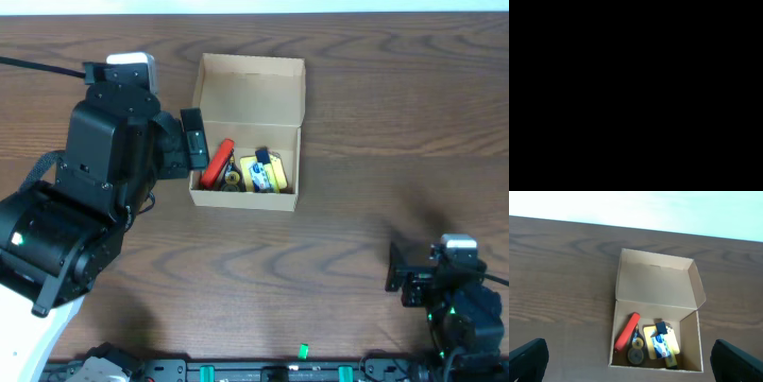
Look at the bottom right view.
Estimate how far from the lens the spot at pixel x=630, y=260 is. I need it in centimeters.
around 47.9 cm

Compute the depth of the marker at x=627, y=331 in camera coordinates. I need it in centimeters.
around 43.2 cm

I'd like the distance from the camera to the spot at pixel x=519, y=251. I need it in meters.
around 0.516 m

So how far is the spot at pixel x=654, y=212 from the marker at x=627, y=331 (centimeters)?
around 39.5 cm

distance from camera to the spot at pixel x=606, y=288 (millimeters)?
around 514 mm

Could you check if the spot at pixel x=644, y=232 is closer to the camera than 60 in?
yes

